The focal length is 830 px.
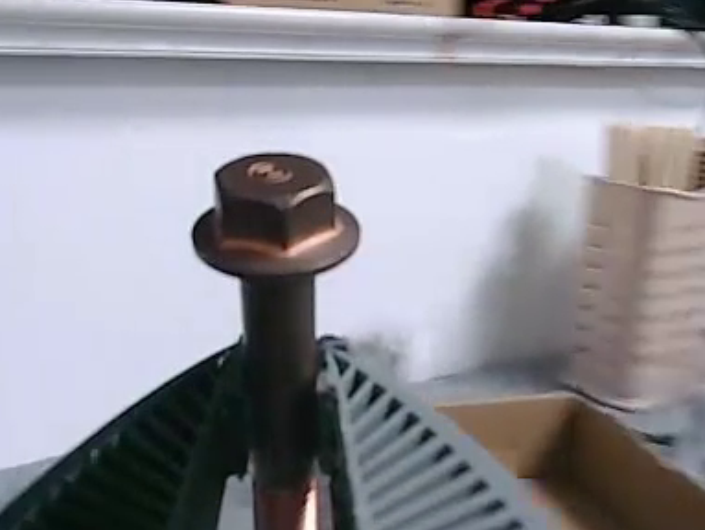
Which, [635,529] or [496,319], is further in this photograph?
[496,319]

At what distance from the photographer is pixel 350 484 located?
97mm

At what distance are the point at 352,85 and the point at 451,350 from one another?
9.35 inches

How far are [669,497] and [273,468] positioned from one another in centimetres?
34.3

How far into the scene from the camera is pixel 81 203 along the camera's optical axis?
0.472m

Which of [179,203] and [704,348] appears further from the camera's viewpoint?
[704,348]

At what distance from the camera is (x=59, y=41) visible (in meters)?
0.441

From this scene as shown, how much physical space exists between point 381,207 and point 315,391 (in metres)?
0.502

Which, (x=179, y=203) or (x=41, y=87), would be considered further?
(x=179, y=203)

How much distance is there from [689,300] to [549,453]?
0.279 meters

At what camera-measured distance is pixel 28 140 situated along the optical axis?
449 millimetres

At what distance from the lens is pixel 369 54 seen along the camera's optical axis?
578 millimetres

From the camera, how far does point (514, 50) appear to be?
663mm

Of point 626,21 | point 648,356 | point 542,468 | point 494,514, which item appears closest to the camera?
point 494,514

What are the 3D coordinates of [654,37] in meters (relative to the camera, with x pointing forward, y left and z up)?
(0.775, -0.272, 0.206)

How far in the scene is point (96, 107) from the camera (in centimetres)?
47.0

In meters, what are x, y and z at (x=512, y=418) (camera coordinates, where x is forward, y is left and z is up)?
(0.473, -0.088, -0.085)

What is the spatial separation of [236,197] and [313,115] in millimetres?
467

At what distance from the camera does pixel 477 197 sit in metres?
0.671

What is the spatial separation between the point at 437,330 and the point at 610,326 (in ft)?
0.462

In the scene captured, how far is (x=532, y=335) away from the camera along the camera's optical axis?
73.9cm

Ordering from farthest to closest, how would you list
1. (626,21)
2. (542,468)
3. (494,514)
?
(626,21)
(542,468)
(494,514)

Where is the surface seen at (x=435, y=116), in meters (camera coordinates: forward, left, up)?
(0.634, -0.063, 0.113)
